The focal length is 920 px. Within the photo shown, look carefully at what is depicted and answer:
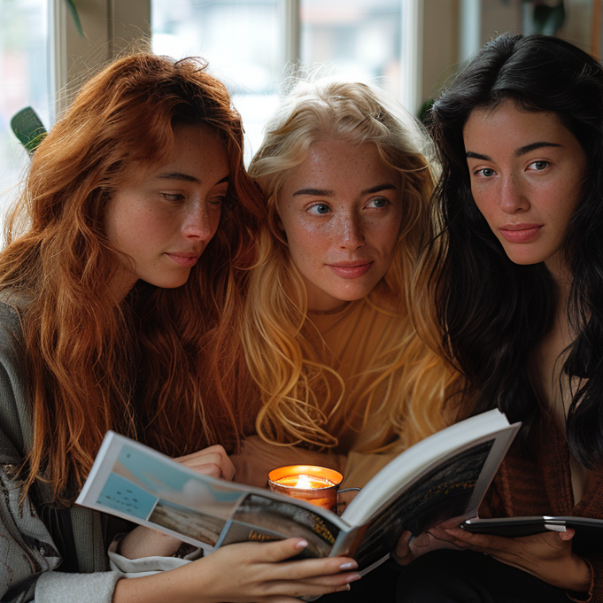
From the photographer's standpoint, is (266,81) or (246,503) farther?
(266,81)

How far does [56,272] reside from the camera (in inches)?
48.7

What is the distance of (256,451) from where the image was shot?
4.88ft

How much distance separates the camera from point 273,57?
2203 millimetres

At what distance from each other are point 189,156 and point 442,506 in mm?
573

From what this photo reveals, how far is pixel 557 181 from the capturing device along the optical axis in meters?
1.24

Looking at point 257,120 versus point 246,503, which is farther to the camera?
point 257,120

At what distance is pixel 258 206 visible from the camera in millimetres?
1418

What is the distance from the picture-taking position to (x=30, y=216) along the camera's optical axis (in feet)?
4.27

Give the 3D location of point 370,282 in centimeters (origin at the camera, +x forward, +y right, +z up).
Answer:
(146, 11, 3)

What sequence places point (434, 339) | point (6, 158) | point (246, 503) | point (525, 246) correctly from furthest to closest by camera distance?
point (6, 158), point (434, 339), point (525, 246), point (246, 503)

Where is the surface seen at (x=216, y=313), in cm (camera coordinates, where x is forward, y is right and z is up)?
(148, -14, -2)

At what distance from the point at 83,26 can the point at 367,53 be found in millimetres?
689

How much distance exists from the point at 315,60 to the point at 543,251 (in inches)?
44.1

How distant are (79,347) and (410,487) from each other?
493mm

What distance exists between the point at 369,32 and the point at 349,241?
105 centimetres

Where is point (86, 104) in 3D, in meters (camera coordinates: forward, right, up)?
(1.27, -0.29, 0.27)

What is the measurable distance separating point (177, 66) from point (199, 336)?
16.4 inches

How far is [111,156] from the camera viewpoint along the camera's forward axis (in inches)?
48.2

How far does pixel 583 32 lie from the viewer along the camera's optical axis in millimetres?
2129

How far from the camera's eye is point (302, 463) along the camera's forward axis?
4.89 feet

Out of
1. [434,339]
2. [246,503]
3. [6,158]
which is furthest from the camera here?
[6,158]

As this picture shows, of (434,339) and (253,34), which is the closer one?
(434,339)
